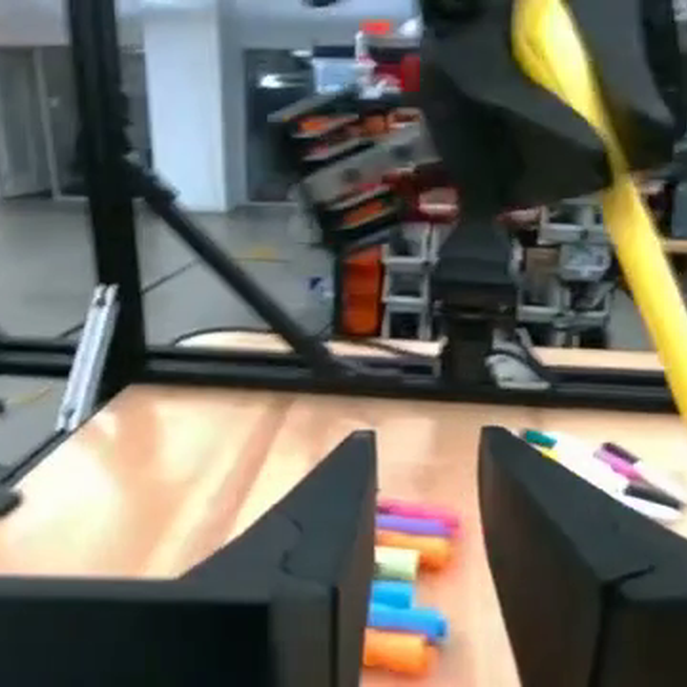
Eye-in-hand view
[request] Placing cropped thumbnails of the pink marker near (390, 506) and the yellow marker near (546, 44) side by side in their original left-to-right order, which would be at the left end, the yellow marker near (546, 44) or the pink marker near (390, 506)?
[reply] The pink marker
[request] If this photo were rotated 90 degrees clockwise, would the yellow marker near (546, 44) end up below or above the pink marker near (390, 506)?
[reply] Below
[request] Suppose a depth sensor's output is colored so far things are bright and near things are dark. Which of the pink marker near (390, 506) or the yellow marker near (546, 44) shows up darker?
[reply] The yellow marker
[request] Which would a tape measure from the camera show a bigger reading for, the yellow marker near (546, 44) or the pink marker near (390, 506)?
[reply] The pink marker
